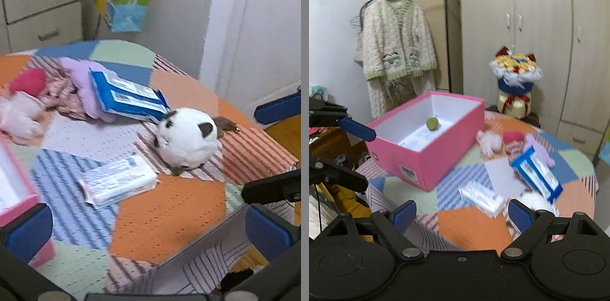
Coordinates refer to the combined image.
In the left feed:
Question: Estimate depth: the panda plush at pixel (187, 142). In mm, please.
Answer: 365 millimeters

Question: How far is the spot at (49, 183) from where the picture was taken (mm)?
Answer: 369 millimeters

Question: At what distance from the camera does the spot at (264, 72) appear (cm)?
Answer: 113.7 centimeters

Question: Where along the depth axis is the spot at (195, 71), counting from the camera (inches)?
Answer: 36.4 inches

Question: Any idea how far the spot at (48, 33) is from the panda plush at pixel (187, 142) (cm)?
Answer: 105.1 centimeters

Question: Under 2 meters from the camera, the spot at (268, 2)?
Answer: Yes

